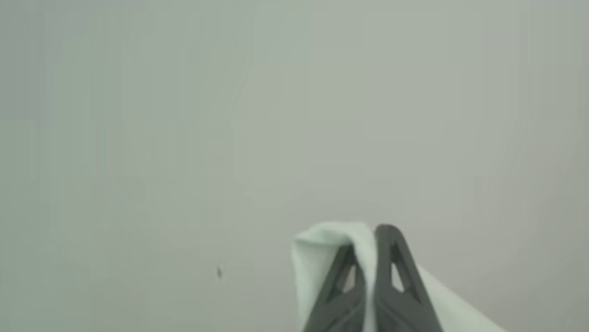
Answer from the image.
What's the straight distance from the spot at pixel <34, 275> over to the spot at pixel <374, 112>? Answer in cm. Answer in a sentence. The distance from the spot at pixel <34, 275> to the spot at pixel <374, 112> is 30.7 cm.
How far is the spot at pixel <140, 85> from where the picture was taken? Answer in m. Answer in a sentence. The estimated depth of the spot at pixel <140, 85> from the camera is 0.345 m.
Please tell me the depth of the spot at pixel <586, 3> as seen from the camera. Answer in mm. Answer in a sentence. The distance from the camera to the spot at pixel <586, 3> is 466 mm.
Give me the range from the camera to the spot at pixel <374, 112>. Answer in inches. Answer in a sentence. Relative to the camera, the spot at pixel <374, 112> sits at a depth of 15.5 in.
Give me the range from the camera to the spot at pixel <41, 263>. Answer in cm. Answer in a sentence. Measured from the camera, the spot at pixel <41, 263> is 34.0 cm away.
